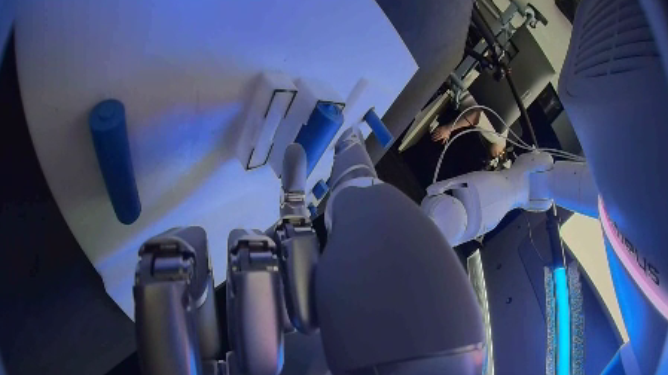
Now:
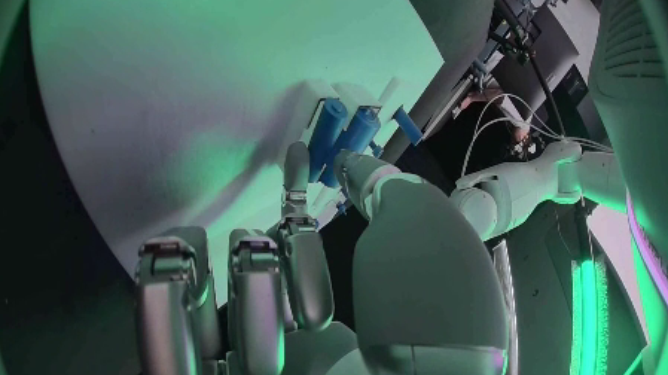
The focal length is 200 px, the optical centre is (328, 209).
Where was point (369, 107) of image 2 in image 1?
[332, 103]
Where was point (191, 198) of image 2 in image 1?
[149, 185]
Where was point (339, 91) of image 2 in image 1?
[300, 85]
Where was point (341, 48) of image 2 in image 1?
[302, 42]
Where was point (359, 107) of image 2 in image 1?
[319, 101]
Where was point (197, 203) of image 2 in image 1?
[155, 191]
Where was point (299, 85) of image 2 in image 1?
[256, 76]
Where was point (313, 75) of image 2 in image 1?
[270, 66]
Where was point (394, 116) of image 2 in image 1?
[365, 118]
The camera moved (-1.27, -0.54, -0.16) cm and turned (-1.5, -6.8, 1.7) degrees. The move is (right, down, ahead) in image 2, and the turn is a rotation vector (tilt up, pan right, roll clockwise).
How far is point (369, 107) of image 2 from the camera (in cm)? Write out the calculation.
Match in image 1: (332, 103)
Lens distortion: too large to triangulate
Depth by eye ≈ 13.3 cm
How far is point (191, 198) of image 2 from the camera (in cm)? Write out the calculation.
Match in image 1: (149, 185)
Lens distortion: too large to triangulate
Depth by eye ≈ 9.5 cm
